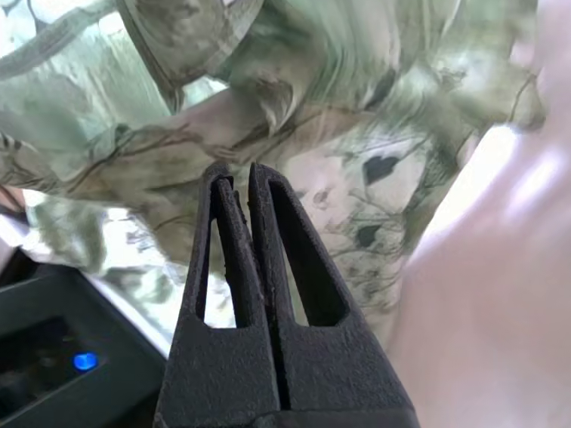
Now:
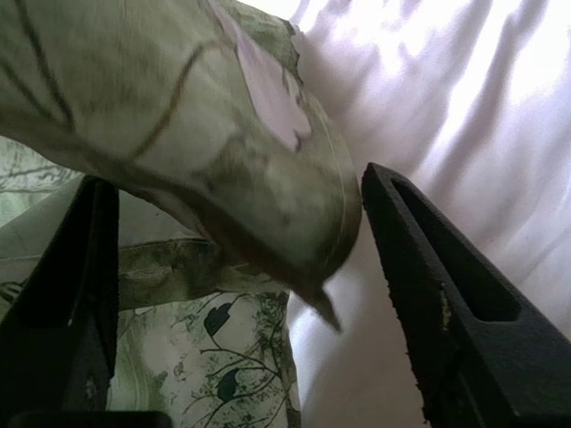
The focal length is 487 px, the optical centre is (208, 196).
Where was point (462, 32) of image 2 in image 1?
out of view
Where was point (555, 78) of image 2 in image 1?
out of view
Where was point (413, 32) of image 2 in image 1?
out of view
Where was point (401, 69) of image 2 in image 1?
out of view
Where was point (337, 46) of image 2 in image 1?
out of view
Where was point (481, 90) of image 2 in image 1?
out of view
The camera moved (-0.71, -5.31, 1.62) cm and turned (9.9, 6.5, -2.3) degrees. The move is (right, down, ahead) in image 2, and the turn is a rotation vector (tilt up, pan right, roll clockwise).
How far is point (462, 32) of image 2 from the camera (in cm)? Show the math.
Same point in image 1: out of view, so can't triangulate
Estimated depth ≈ 29.2 cm
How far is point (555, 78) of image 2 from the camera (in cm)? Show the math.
Same point in image 1: out of view, so can't triangulate
Estimated depth ≈ 27.2 cm
